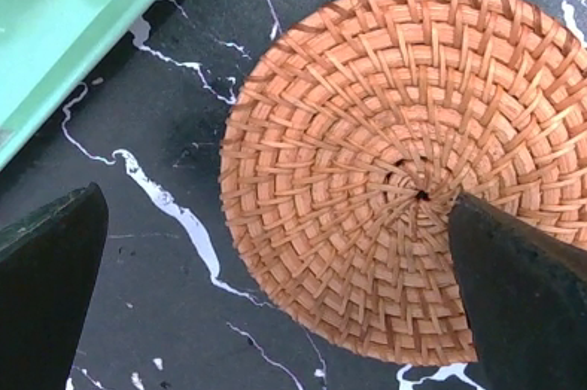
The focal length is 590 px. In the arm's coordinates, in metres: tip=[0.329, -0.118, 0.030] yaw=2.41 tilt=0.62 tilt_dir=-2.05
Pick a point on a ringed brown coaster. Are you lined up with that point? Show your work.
Ringed brown coaster: at (416, 93)
Spot straight below the gripper: (274, 206)
Offset right in the image: about 0.033 m
Offset up in the image: about 0.030 m
Image right, in the arm's axes = (cos(yaw), sin(yaw)) = (cos(2.41), sin(2.41)) = (-0.744, 0.668)
Image up, in the arm's axes = (-sin(yaw), cos(yaw)) = (-0.668, -0.744)
Move = offset right * image right + offset up * image up = 0.033 * (-0.744, 0.668) + 0.030 * (-0.668, -0.744) = (-0.045, 0.000) m
New position = tip + move = (0.329, -0.118) + (-0.045, 0.000) = (0.284, -0.118) m
Length of the move = sqrt((-0.045)^2 + 0.000^2) = 0.045 m
Lined up (within 0.02 m)? 0.045 >= 0.02, so no
